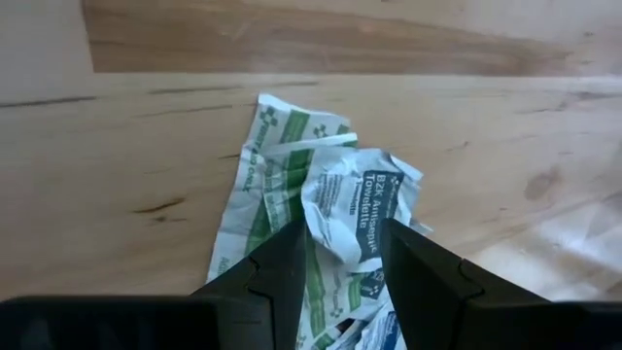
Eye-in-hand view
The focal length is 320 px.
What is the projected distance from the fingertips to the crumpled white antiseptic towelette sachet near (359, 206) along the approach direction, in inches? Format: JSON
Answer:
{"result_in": 0.4}
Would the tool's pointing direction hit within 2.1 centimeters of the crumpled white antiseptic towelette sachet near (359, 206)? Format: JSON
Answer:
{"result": true}
